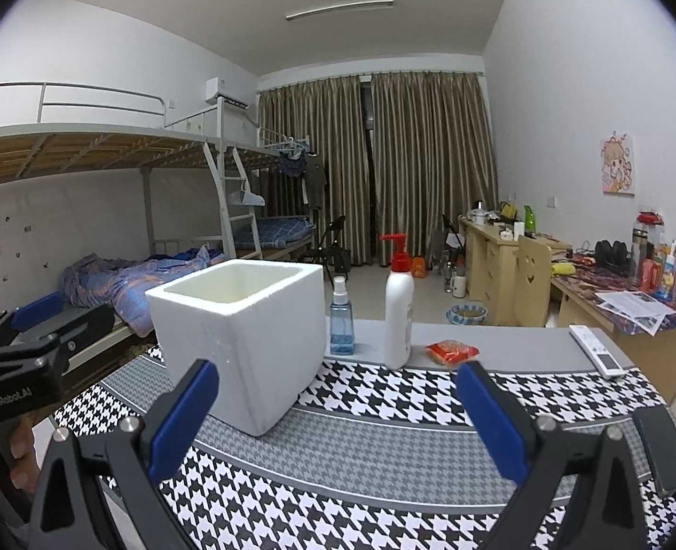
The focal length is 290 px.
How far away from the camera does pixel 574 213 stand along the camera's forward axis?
54.35 inches

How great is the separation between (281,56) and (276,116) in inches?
37.58

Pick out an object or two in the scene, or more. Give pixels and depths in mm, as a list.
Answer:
- crinkled red soft packet [451, 350]: 411 mm
- white foam box [241, 330]: 250 mm

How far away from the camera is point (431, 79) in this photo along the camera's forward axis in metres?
3.082

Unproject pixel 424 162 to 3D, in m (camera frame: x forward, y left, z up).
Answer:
(3.451, -1.126, 1.470)

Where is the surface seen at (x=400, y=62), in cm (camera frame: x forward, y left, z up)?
(314.0, -87.2, 295.9)

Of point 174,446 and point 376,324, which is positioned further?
point 376,324

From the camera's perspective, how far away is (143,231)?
2222mm

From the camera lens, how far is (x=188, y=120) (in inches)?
101.52

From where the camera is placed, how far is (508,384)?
343 mm

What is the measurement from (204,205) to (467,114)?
11.529 feet

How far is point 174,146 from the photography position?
170.7cm

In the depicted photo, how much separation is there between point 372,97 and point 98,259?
12.208 ft

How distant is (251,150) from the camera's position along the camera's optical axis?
2378mm

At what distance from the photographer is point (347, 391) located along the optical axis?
1.219 feet

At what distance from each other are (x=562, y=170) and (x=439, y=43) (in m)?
2.605

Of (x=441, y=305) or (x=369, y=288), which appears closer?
(x=441, y=305)

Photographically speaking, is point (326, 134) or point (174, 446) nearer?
point (174, 446)
